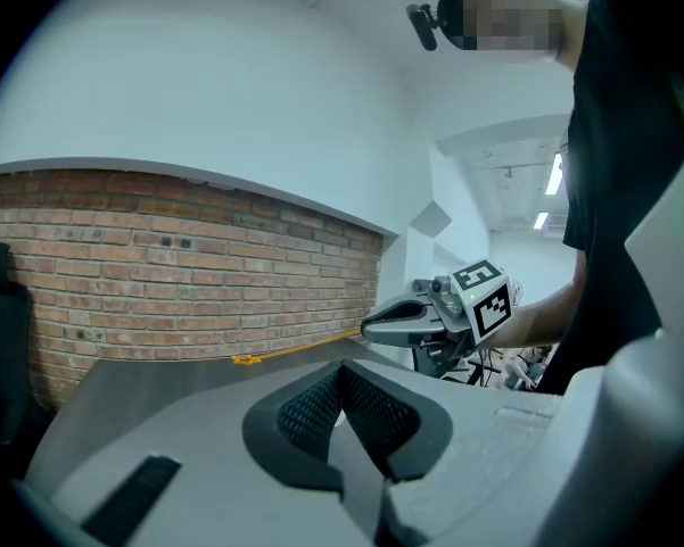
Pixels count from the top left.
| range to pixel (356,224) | 99.2 cm |
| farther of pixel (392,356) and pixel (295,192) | pixel (392,356) |
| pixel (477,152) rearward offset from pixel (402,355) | 76.7 cm |
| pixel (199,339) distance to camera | 52.6 cm |
